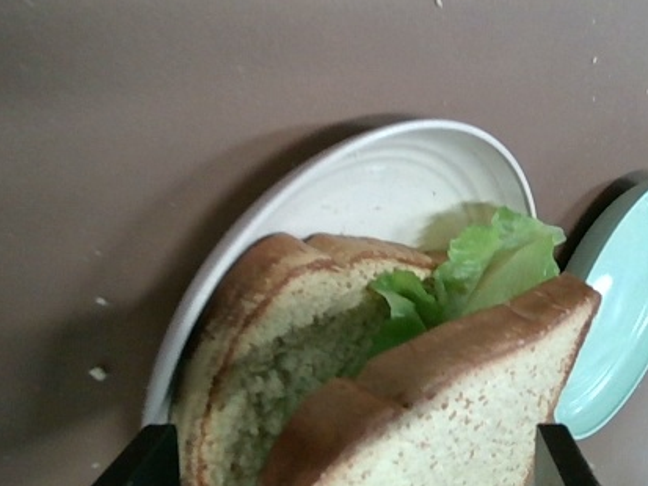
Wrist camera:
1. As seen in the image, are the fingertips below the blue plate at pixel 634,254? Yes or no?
yes
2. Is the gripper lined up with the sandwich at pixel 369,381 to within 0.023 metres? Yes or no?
yes
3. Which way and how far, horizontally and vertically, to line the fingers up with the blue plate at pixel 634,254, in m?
right: 0.189 metres, up: 0.001 metres
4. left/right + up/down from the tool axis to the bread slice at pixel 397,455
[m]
right: 0.010 metres, down: 0.008 metres
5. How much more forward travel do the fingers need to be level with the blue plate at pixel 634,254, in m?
approximately 0.296 metres
